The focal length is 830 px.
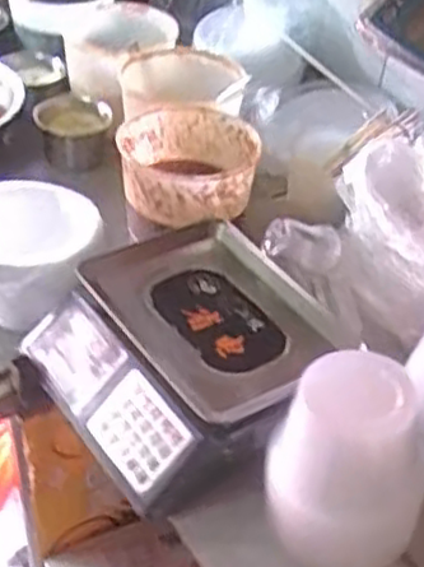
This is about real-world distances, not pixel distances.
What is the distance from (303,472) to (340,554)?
10.3 centimetres

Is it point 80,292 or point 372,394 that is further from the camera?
point 80,292

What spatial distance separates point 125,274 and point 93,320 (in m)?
0.141

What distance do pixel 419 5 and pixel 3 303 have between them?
1.983 feet

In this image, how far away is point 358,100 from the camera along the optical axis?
1548mm

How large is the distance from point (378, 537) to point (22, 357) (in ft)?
1.616

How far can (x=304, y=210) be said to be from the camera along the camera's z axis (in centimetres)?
141.9

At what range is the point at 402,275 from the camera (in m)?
1.127

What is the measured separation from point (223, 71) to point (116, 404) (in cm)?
71.4

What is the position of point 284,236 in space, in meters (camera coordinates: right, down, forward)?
(0.093, -0.058, 1.072)

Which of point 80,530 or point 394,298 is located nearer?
point 394,298

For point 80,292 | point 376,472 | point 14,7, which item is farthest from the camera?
point 14,7

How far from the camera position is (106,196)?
1.482 metres

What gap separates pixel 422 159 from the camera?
3.717 feet

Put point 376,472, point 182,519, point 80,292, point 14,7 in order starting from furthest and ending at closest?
point 14,7, point 80,292, point 182,519, point 376,472

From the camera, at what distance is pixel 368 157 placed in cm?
115.5

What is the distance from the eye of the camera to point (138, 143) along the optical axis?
1.264m

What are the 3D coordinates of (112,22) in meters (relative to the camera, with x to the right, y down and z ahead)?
(-0.176, -0.456, 1.526)

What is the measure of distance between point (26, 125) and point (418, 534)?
906 millimetres

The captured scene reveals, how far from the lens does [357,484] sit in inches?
29.79

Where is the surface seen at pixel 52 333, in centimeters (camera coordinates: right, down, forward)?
(-19.8, 6.3, 102.5)

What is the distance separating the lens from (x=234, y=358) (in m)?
0.974

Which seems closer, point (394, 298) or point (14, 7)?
point (394, 298)
